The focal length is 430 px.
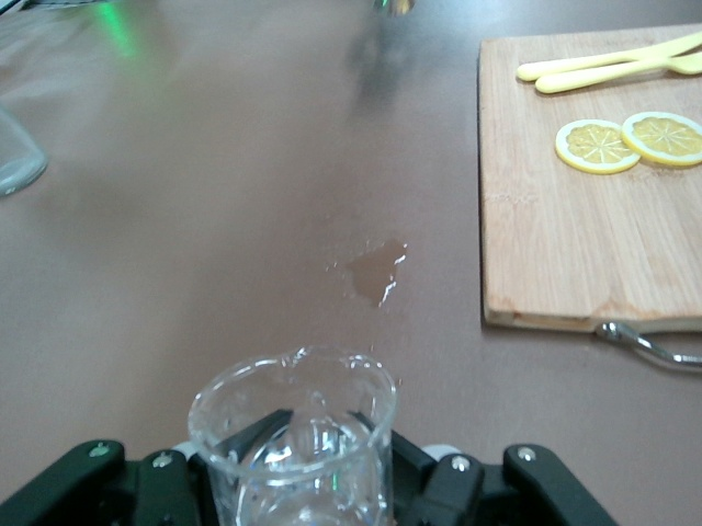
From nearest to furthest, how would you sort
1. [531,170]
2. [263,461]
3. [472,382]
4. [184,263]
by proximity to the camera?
1. [263,461]
2. [472,382]
3. [531,170]
4. [184,263]

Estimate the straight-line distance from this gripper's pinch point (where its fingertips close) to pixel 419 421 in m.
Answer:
0.08

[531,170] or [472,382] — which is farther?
[531,170]

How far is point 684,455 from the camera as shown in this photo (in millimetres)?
197

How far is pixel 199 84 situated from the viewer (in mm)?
507

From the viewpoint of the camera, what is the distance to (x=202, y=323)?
0.943 feet

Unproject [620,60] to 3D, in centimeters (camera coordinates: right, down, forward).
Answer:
(23.2, -17.8, 36.7)

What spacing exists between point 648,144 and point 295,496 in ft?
1.06

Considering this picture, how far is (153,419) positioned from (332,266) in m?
0.15

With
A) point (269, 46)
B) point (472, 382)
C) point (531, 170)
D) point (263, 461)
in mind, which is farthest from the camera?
point (269, 46)

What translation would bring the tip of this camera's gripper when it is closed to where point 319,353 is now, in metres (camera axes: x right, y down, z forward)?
(-0.007, -0.015, 0.052)

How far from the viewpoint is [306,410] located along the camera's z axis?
0.15 m

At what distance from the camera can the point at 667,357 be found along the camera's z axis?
0.735ft

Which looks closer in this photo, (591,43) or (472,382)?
(472,382)

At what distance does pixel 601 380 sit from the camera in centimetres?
22.4

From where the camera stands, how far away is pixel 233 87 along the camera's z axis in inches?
19.29

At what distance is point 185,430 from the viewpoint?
0.24m

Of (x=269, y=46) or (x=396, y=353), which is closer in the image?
(x=396, y=353)

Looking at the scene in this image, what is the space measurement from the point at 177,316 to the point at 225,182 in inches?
5.48

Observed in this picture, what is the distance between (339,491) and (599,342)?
0.636ft

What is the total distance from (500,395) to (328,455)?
0.452 feet

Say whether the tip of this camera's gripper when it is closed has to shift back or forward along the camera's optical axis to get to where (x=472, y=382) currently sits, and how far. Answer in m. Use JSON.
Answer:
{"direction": "forward", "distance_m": 0.070}

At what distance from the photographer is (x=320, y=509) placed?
0.10m

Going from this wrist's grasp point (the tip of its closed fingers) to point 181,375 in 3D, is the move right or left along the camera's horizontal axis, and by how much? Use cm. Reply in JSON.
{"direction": "left", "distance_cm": 9.7}

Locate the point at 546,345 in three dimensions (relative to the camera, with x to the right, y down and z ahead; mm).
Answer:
(110, 46, 240)

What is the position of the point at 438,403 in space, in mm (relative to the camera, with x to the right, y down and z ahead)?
(46, 75, 230)

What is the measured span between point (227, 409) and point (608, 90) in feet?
1.24
